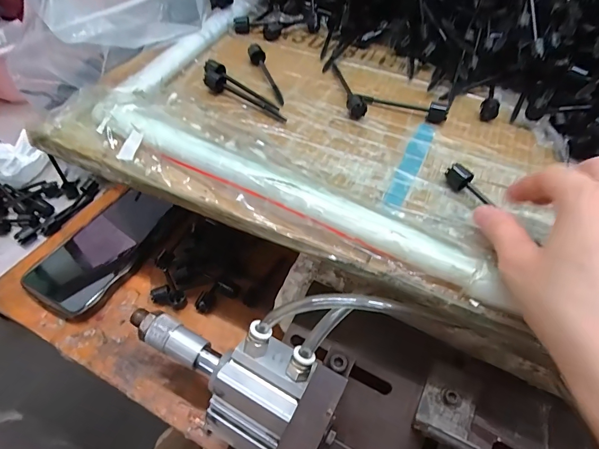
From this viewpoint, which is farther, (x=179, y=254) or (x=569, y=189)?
(x=179, y=254)

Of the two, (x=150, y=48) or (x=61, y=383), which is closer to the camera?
(x=150, y=48)

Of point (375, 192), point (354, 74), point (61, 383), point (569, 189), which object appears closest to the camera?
point (569, 189)

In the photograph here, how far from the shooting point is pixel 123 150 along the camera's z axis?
0.280 meters

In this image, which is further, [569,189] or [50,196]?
[50,196]

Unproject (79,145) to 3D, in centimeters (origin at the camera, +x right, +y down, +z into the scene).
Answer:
(-17.0, -6.1, 28.7)

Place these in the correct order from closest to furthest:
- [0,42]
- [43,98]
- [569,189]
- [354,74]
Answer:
[569,189], [354,74], [43,98], [0,42]

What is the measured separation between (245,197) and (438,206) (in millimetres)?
137

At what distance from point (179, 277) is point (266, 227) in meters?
0.155

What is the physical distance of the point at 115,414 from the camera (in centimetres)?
119.4

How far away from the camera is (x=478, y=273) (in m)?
0.210

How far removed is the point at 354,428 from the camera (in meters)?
0.264

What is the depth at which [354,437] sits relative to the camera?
10.28 inches

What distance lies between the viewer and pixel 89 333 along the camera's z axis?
0.332 metres

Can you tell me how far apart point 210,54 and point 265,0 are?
0.128 m

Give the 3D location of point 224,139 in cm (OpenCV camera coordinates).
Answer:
(-5.8, -6.6, 29.0)

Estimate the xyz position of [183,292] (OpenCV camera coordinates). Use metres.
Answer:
(-0.107, 0.063, 0.344)

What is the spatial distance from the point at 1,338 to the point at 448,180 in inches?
49.85

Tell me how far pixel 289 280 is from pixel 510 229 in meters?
0.183

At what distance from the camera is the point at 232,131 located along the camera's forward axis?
0.302m

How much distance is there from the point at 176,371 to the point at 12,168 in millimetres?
304

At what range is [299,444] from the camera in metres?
0.201

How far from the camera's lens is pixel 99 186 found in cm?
44.2
